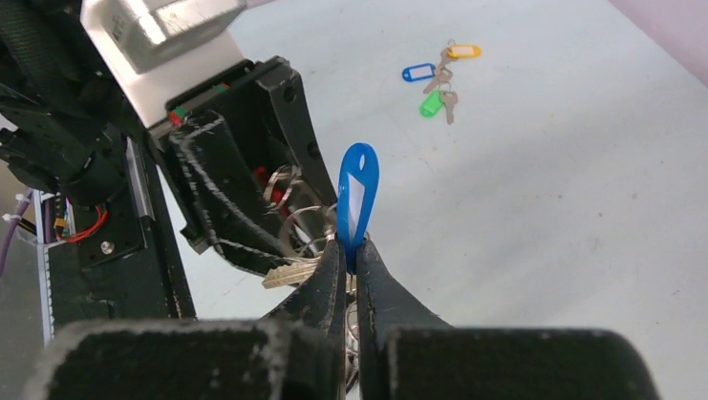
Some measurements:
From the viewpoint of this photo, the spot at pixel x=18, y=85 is 25.8cm away.
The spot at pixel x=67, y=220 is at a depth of 49.4cm.
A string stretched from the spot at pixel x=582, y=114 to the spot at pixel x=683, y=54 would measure 18.1cm.
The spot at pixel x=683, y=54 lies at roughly 55.9cm from the camera.
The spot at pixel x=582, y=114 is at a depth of 53.2cm.
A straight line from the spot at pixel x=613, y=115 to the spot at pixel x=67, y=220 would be 69.9cm long.
